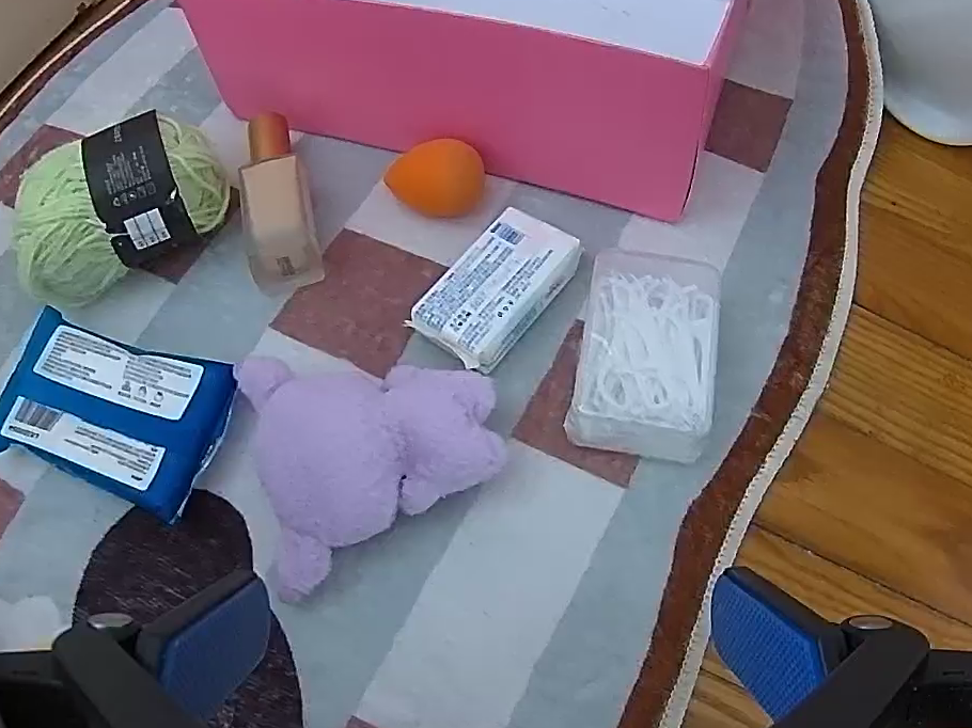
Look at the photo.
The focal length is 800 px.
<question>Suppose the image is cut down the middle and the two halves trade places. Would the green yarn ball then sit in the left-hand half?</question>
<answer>No.</answer>
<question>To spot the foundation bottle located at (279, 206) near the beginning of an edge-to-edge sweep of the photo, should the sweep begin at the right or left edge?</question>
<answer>Left.</answer>
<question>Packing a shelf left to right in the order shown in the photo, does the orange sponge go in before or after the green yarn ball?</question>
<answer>After.</answer>
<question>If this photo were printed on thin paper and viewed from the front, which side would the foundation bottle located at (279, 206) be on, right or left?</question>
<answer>Left.</answer>
